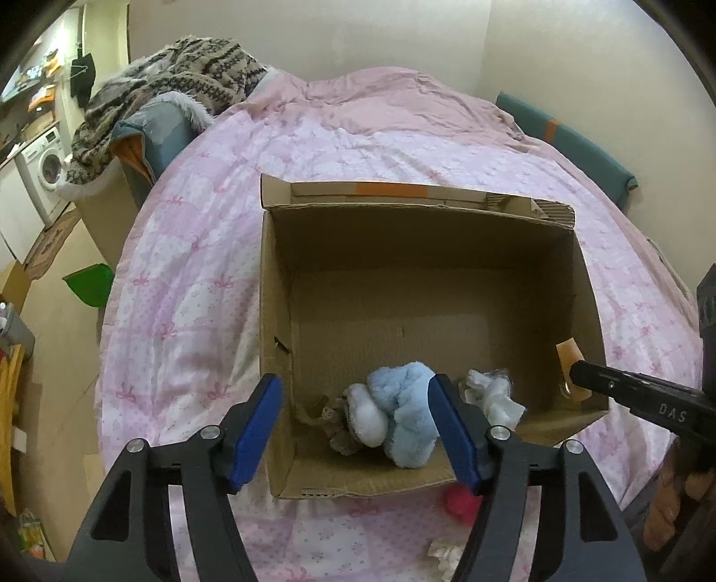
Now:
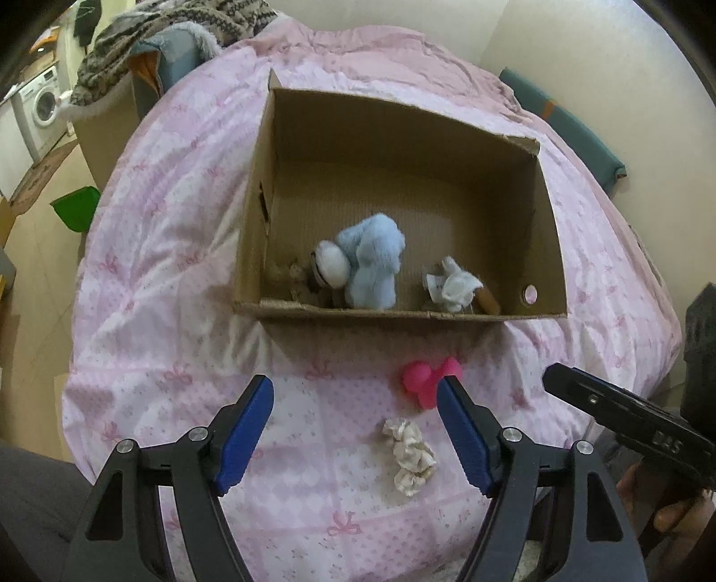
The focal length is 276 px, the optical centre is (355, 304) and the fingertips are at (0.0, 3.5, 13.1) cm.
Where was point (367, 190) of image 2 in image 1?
[394, 299]
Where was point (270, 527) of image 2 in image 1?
out of view
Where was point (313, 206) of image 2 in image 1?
[336, 329]
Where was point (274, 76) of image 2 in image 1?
[267, 183]
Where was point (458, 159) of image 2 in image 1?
[490, 248]
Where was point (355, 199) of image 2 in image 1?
[381, 314]
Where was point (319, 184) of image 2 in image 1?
[340, 300]
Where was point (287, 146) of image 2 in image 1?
[298, 259]
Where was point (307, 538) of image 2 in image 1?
out of view
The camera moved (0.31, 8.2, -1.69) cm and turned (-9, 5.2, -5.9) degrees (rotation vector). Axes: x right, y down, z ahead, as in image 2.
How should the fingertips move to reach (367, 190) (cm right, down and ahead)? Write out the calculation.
Match in image 1: (394, 299)
Lens distortion: too large to triangulate
Depth by eye: about 28.8 cm
Right of the camera: about 1.4 cm
Down from the camera: about -12.7 cm
From the fingertips = (right, down, depth) - fingertips = (1.4, -12.7, 28.8) - (0.0, 3.5, 13.1) = (1.4, -16.2, 15.7) cm
Would closing now pinch that exact spot? no
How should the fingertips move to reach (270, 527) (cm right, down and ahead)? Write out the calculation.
Match in image 1: out of view, so can't triangulate
Depth by eye: about 14.3 cm
Right of the camera: about -6.1 cm
Down from the camera: about 16.0 cm
From the fingertips = (right, down, depth) - fingertips = (-6.1, 16.0, 14.3) - (0.0, 3.5, 13.1) = (-6.1, 12.5, 1.2) cm
Would closing now pinch that exact spot? no
